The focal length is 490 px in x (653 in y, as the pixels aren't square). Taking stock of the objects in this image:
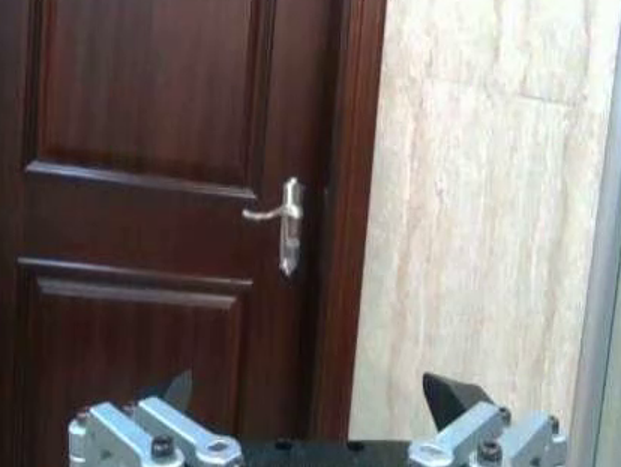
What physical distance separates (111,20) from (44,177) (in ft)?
0.846

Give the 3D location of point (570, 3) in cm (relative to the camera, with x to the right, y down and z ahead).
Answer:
(52.2, -34.6, 99.7)

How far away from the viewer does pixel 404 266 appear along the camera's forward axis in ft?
3.138

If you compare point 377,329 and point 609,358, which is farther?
point 609,358

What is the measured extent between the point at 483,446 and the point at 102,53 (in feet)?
3.058

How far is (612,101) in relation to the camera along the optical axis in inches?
40.53

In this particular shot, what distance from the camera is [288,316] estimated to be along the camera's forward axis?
1.013 m

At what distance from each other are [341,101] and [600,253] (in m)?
0.600

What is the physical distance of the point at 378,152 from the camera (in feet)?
3.050

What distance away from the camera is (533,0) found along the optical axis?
3.211 ft

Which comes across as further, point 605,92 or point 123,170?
point 605,92

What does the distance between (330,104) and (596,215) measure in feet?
1.928

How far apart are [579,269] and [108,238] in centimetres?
96.1

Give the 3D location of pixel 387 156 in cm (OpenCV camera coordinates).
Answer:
(14.6, -11.0, 93.4)

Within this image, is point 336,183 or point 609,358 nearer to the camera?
point 336,183

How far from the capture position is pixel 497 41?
0.968m

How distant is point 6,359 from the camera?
0.900 m

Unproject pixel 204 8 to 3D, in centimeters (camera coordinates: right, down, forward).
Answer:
(-20.7, -32.9, 93.4)

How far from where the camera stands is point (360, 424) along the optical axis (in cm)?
95.6

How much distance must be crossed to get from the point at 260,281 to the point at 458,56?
1.676ft

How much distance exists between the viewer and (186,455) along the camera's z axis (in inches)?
5.53
